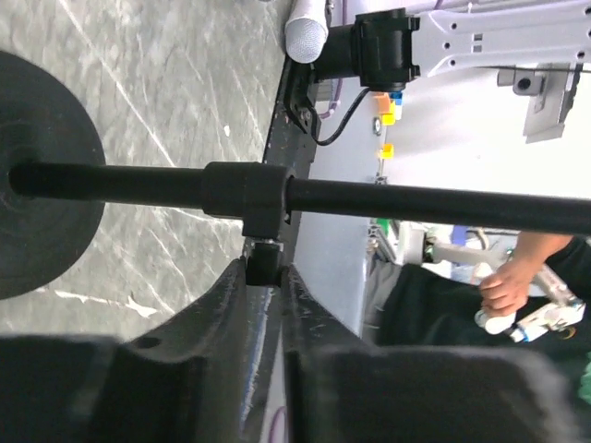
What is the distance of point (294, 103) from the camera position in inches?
18.96

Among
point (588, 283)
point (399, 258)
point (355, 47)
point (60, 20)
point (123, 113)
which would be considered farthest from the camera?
point (399, 258)

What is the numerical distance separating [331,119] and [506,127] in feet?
2.932

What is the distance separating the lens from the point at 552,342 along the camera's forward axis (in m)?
0.877

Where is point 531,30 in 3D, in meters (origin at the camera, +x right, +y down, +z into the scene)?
(0.216, -0.174, 0.368)

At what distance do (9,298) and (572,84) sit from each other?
32.36 inches

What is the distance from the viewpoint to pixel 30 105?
0.190m

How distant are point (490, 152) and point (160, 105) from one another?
1.308 meters

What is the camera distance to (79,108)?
0.217m

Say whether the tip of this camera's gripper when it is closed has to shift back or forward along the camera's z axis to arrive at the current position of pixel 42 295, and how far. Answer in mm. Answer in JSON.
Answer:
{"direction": "forward", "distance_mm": 68}

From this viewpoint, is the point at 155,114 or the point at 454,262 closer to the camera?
the point at 155,114

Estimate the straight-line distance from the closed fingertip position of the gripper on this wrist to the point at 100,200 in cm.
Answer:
7.8

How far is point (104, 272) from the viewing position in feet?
0.834

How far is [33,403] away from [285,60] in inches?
19.41

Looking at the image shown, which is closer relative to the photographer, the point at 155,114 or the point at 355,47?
the point at 155,114

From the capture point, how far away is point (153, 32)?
281mm

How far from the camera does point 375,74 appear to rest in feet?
1.527

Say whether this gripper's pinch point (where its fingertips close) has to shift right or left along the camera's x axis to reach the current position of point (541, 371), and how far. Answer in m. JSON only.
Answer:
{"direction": "right", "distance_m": 0.031}

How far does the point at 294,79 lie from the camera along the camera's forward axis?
1.573ft

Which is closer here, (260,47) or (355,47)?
(260,47)

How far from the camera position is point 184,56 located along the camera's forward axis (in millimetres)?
313

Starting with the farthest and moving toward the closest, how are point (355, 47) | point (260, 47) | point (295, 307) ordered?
point (355, 47) → point (260, 47) → point (295, 307)

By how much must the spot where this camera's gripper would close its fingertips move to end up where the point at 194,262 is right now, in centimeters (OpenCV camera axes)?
(-7.6, 1.7, 19.0)

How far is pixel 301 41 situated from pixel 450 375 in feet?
1.540

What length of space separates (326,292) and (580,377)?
60.6 cm

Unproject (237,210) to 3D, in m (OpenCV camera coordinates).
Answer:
(-0.021, -0.004, 0.142)

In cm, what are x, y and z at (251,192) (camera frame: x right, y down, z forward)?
(-1.5, -1.0, 13.9)
